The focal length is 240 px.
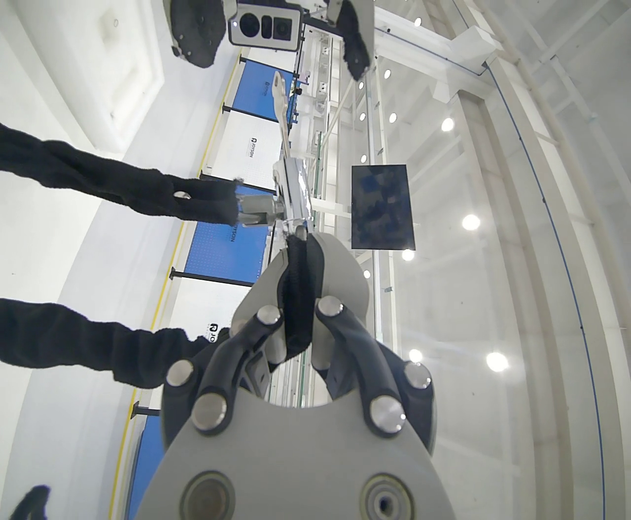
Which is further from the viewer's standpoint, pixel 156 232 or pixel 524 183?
pixel 524 183

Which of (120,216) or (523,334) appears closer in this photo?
(120,216)

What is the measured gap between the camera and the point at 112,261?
1528 mm

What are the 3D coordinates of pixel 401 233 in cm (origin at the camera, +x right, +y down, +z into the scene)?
(102.8, -23.9, 273.8)

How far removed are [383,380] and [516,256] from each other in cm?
429.8

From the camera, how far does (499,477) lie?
2.672 meters

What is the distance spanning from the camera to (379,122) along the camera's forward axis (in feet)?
17.154

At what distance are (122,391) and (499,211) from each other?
4.935 m

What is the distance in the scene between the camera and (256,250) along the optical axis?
3.018m

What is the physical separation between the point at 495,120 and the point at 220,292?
4.887 metres

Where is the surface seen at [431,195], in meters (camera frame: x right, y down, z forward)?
(2.121, -1.049, 4.180)

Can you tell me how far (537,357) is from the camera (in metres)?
2.893

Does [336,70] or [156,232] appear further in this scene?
[336,70]

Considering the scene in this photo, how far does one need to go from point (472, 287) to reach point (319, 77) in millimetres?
5773

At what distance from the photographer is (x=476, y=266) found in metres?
3.421

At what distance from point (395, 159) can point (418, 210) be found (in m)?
1.397

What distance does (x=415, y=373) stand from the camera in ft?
0.236

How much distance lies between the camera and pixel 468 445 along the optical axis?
302.2 cm

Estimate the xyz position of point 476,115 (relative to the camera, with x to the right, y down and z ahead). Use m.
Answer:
(2.792, -2.365, 3.845)

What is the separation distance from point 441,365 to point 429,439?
429.4 centimetres

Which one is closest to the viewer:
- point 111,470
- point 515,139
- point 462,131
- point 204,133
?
point 111,470

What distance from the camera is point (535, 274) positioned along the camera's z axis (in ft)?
10.247

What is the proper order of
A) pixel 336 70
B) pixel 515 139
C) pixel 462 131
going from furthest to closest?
pixel 336 70, pixel 462 131, pixel 515 139
